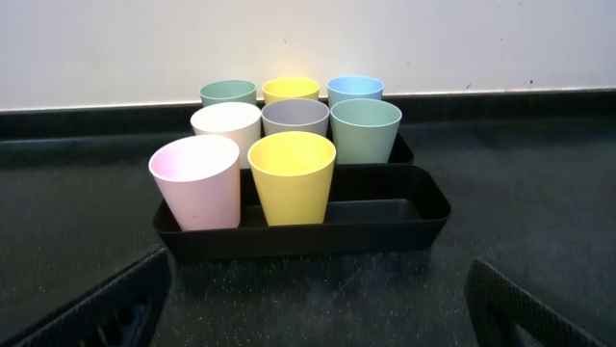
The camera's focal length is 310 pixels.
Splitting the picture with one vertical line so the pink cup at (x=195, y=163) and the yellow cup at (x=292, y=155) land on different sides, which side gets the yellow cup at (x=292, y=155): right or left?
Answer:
right
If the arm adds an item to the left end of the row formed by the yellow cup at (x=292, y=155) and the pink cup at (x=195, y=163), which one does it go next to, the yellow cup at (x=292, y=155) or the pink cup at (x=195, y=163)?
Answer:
the pink cup
